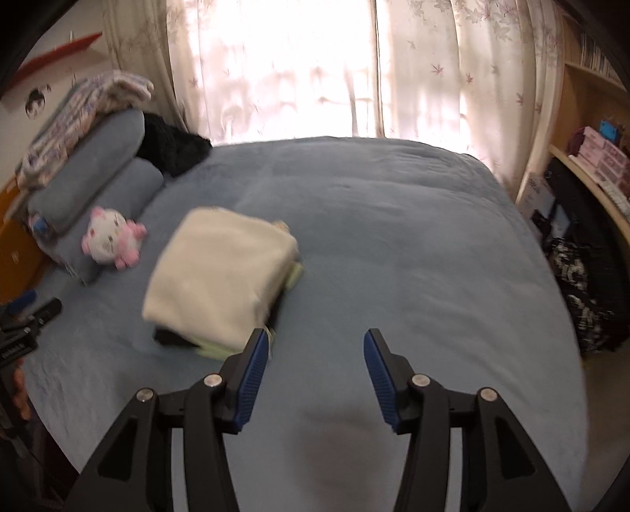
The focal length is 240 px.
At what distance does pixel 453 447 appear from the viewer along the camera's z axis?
27.5cm

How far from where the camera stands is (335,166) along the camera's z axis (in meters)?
0.83

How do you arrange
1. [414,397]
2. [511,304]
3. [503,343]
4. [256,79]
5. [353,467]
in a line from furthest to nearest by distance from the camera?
[256,79]
[511,304]
[503,343]
[353,467]
[414,397]

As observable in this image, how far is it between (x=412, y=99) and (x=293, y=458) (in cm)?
129.3

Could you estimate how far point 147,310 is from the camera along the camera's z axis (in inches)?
15.28

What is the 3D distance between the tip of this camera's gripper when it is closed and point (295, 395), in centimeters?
30.2

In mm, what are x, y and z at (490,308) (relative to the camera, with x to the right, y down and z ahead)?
(388, 85, 432)

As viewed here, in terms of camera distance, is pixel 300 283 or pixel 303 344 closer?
pixel 303 344

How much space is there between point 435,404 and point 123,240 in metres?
0.84

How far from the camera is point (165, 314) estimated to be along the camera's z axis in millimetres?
396

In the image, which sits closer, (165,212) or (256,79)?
(165,212)

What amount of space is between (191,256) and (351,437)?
45.6 cm

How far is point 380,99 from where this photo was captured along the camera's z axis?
87.1cm

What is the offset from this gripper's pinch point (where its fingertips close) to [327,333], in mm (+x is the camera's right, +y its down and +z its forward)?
(20, 81, 314)

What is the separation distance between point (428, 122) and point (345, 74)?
44.7 centimetres

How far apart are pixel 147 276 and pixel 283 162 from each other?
0.65 meters

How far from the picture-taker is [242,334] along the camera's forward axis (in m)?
0.39

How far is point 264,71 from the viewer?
83.6 cm

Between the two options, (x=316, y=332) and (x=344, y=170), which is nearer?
(x=316, y=332)

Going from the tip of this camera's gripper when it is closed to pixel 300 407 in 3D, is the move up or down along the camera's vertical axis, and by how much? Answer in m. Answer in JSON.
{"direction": "down", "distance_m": 0.192}

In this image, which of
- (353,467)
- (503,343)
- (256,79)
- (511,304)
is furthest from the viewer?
(256,79)

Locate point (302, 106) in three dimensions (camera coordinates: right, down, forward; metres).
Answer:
(-0.068, -0.809, 0.991)

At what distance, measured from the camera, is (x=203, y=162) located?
968 millimetres

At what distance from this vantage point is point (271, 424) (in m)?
0.34

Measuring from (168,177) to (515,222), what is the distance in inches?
57.05

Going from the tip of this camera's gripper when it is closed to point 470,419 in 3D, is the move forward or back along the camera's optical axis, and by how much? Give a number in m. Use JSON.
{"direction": "back", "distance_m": 0.068}

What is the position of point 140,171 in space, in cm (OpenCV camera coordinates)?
(-72.5, -41.0, 73.7)
